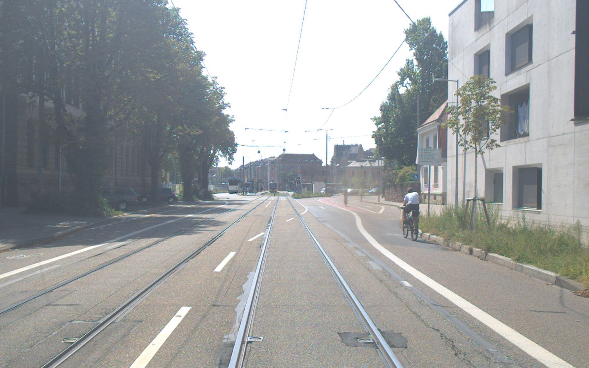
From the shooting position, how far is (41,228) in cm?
2032

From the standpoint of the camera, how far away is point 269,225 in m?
22.3

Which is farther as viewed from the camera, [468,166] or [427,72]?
[427,72]

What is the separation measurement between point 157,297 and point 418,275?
4.79m

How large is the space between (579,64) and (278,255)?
712cm

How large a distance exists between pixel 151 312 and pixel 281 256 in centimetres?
567

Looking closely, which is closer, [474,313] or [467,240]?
[474,313]

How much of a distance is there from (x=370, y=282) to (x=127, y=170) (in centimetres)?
5253

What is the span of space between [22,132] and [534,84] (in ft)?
94.9

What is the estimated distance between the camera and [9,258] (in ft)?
42.6

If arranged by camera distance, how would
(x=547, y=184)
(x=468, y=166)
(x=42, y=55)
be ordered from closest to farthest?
(x=547, y=184) → (x=42, y=55) → (x=468, y=166)

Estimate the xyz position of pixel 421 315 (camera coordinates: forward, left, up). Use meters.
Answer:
(6.87, -1.60, -1.57)

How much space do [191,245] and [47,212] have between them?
16700mm

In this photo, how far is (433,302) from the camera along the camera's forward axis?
753 centimetres

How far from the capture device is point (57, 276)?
977 centimetres

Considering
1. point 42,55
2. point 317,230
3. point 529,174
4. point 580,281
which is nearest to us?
point 580,281

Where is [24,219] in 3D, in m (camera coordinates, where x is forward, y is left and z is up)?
(24.70, 12.15, -1.53)

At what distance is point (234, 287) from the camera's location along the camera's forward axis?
8.81 m

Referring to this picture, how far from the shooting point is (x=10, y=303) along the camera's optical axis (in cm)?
741

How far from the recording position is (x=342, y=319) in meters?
6.62

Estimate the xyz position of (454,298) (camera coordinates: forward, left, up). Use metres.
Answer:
(7.98, -2.33, -1.60)

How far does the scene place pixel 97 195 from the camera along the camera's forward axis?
95.3ft

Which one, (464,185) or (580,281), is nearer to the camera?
(580,281)
